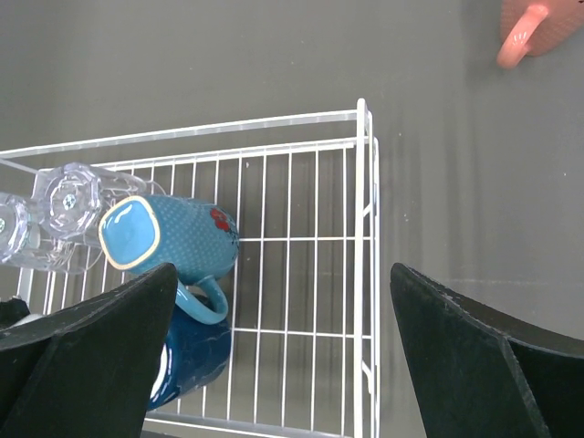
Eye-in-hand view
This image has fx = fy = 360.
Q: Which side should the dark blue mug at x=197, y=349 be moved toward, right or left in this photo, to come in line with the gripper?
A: Right
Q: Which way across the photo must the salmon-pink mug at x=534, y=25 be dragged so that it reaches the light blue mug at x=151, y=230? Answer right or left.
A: Left
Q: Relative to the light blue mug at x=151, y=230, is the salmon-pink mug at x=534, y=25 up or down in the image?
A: Up
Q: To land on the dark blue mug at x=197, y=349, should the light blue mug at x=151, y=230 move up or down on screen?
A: Down
